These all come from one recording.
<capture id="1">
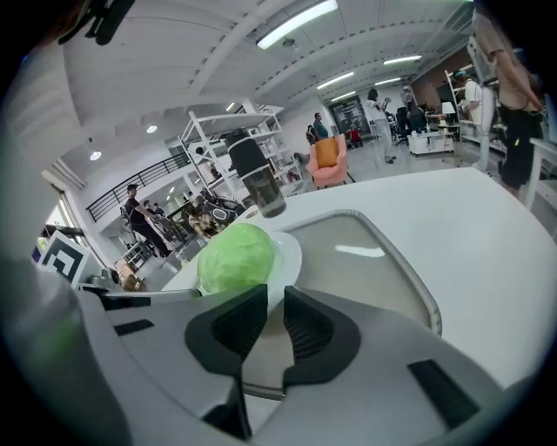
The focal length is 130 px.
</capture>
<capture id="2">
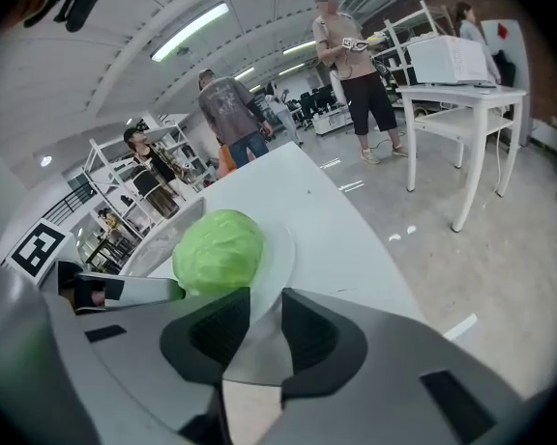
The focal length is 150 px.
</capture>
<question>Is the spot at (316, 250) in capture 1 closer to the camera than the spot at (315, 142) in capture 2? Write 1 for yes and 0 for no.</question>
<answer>1</answer>
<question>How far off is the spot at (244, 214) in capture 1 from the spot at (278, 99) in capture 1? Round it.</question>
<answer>201 in</answer>
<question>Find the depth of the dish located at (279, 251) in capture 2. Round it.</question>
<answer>6 in</answer>
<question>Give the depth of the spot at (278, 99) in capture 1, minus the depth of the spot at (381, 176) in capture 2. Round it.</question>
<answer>89 in</answer>
